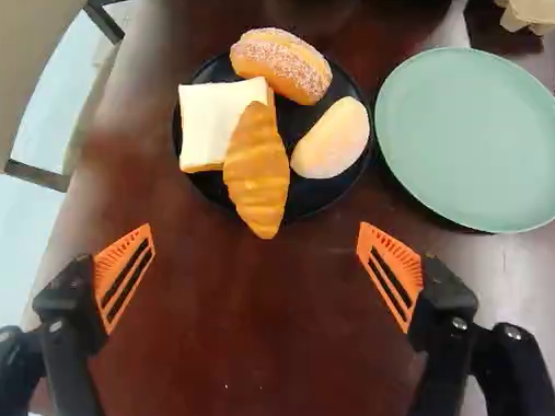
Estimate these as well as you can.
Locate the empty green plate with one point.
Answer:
(476,138)
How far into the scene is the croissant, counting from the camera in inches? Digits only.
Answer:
10
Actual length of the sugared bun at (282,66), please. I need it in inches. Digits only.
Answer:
5
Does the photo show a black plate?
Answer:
Yes.
